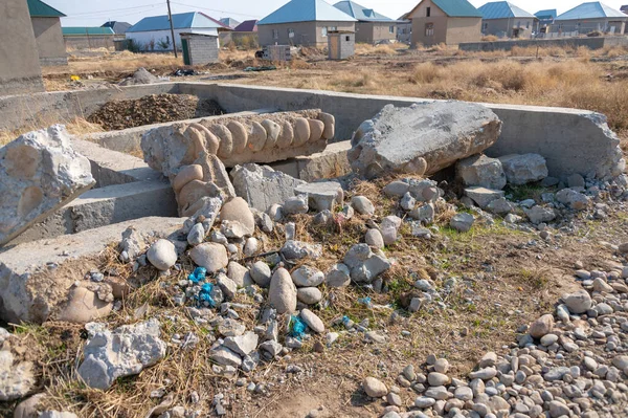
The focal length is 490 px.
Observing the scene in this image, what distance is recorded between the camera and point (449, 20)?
38.7 metres

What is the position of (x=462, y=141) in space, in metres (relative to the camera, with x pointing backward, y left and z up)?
(-4.98, -1.50, 0.68)

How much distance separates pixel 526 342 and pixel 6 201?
3259 mm

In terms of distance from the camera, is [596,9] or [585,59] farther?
[596,9]

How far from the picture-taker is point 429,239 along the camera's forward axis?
404 centimetres

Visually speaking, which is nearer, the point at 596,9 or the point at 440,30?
the point at 440,30

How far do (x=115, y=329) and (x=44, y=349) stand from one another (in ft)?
1.18

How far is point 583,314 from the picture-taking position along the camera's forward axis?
3.07 m

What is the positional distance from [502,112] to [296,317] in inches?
147

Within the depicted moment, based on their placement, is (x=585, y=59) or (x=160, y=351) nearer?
(x=160, y=351)

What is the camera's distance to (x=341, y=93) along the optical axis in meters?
7.27

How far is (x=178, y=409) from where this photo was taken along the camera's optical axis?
7.89 feet

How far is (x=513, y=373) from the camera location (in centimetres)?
257

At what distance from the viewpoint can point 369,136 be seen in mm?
4949

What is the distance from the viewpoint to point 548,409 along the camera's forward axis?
2.33 meters

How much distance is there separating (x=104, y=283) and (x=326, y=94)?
5036 mm

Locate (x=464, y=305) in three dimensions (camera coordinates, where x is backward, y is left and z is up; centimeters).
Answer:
(-326, -100, -64)

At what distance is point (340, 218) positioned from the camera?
3922 millimetres

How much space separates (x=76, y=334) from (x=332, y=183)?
98.3 inches

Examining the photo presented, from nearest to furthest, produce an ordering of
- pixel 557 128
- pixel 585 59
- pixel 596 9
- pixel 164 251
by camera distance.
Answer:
pixel 164 251, pixel 557 128, pixel 585 59, pixel 596 9

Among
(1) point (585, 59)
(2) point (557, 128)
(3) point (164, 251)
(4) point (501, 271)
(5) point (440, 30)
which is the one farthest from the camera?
(5) point (440, 30)

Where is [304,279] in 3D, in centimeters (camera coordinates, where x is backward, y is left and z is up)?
(-326, 7, -46)

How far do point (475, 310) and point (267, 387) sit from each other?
1469mm
